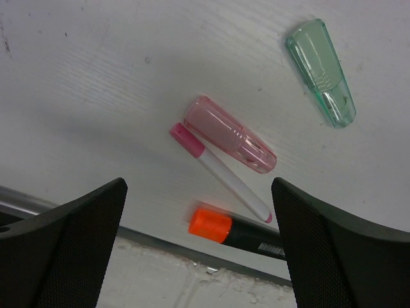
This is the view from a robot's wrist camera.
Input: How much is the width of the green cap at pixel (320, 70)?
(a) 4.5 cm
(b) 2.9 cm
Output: b
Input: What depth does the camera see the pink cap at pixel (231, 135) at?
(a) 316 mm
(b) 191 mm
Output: b
